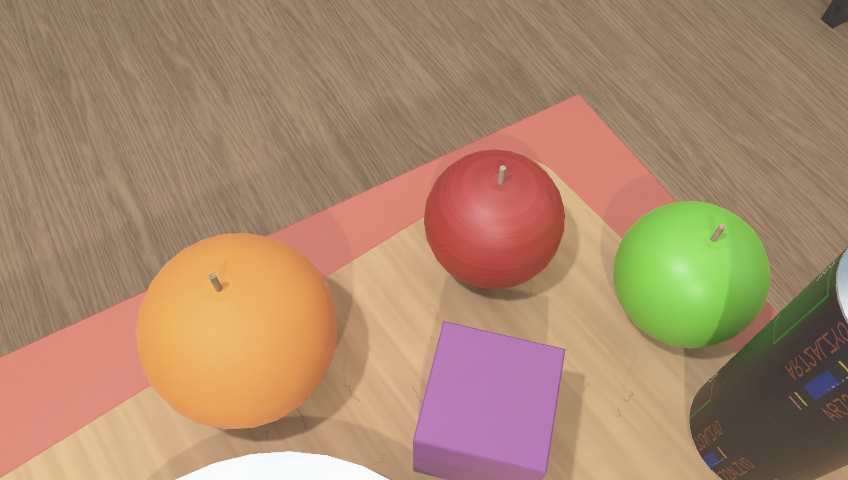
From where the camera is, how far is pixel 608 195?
375 mm

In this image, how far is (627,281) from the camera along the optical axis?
303 millimetres

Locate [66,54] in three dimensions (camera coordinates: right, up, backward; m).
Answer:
(-0.688, 0.357, -1.354)

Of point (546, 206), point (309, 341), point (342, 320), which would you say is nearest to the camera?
point (309, 341)

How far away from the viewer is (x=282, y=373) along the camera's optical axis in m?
0.261

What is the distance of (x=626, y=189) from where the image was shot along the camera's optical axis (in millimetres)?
377

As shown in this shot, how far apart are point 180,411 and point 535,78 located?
45.94 inches

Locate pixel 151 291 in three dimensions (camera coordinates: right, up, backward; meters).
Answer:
(-0.105, -0.020, -0.270)

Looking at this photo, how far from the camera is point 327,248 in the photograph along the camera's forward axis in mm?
357

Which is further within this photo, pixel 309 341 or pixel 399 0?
pixel 399 0

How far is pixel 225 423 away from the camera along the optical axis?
269 mm

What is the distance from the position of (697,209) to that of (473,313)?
4.35 inches

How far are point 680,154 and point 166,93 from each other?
94.1 centimetres

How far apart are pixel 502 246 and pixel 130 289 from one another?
941 millimetres

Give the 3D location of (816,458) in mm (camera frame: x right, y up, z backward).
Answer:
(134, -75, -240)

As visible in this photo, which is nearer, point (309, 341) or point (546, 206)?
point (309, 341)

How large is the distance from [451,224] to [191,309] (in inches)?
4.41

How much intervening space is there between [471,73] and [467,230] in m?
1.087

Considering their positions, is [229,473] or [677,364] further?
[677,364]

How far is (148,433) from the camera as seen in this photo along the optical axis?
12.00 inches

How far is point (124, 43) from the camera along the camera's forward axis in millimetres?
1370

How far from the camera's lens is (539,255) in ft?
1.004

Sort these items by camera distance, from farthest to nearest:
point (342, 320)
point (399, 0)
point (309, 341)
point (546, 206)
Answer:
point (399, 0) > point (342, 320) > point (546, 206) > point (309, 341)
